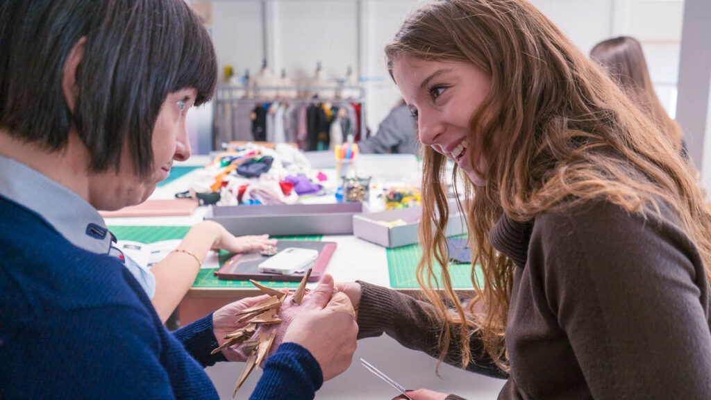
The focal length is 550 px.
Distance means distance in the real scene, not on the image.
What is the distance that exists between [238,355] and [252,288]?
0.28 meters

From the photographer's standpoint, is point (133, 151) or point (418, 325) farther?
point (418, 325)

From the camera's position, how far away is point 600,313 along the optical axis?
729 millimetres

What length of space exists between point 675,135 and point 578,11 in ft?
18.2

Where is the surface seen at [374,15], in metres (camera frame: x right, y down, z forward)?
(0.25, -2.44, 7.23)

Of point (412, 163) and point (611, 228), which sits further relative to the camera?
point (412, 163)

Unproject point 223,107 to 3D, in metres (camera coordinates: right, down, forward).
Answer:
(-1.73, -1.22, 7.17)

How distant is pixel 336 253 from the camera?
5.88ft

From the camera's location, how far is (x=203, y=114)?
688 cm

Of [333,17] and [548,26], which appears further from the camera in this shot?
[333,17]

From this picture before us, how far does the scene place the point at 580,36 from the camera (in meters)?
7.23

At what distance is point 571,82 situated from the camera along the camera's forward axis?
978 millimetres

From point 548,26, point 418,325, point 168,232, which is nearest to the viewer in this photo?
point 548,26

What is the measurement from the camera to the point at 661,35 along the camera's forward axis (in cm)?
698

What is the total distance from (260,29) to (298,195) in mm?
5189

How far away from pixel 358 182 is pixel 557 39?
4.98 feet

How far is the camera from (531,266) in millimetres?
832

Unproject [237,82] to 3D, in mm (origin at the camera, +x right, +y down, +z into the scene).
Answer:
(-1515, -1515, 7039)

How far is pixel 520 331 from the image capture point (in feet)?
3.09

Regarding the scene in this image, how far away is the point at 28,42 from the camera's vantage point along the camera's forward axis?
670mm

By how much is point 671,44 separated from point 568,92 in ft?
23.8

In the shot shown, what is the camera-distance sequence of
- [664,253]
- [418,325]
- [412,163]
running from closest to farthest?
[664,253], [418,325], [412,163]

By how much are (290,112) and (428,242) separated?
19.1ft
